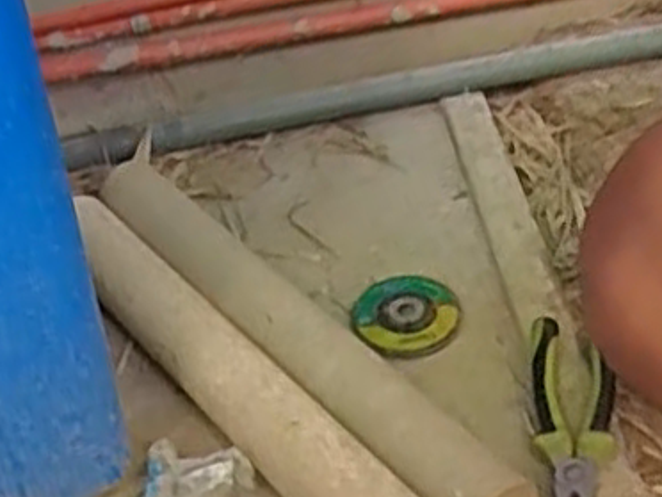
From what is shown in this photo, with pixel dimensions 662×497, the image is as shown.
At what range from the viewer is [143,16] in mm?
1059

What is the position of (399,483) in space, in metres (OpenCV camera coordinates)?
(0.044, 0.151, 0.707)

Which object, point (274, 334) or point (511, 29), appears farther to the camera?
point (511, 29)

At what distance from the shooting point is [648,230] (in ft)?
1.510

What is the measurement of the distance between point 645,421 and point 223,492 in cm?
34.5

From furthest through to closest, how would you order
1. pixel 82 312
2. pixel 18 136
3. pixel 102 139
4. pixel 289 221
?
pixel 102 139 > pixel 289 221 > pixel 82 312 > pixel 18 136

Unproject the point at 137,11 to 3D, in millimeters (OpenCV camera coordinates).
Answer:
(-186, -228, 1051)

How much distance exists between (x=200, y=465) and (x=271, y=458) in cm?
4.8

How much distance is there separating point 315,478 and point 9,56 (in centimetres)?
31.5

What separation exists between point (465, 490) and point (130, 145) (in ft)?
1.813

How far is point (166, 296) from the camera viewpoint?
870 mm

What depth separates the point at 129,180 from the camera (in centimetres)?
98.9

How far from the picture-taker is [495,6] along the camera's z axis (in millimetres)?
1141

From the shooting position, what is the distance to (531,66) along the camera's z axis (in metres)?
1.128

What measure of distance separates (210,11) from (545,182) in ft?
1.221

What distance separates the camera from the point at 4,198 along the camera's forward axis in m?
0.608

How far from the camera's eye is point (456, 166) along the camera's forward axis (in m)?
1.048

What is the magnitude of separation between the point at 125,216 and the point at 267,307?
0.631ft

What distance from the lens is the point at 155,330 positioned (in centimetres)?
85.3

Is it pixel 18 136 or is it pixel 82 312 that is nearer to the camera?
pixel 18 136

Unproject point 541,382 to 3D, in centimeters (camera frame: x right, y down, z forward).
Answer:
(15.5, 9.8, 80.8)

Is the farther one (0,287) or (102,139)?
(102,139)

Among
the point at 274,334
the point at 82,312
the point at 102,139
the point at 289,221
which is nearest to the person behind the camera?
the point at 82,312
